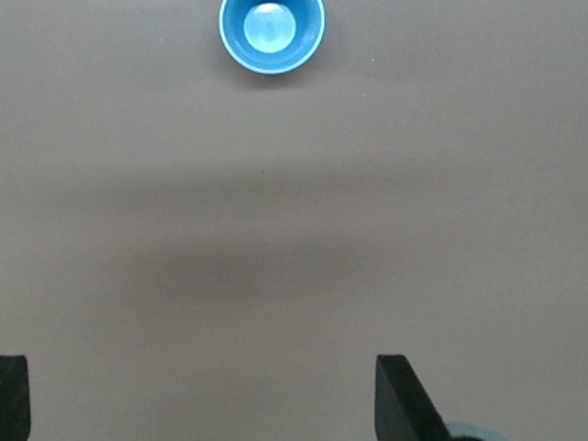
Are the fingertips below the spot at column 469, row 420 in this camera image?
no

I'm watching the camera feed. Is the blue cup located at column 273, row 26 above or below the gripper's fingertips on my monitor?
above

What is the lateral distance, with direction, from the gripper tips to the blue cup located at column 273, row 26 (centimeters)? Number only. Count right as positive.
3.9

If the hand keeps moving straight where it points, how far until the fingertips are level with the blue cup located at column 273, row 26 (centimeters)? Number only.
38.5

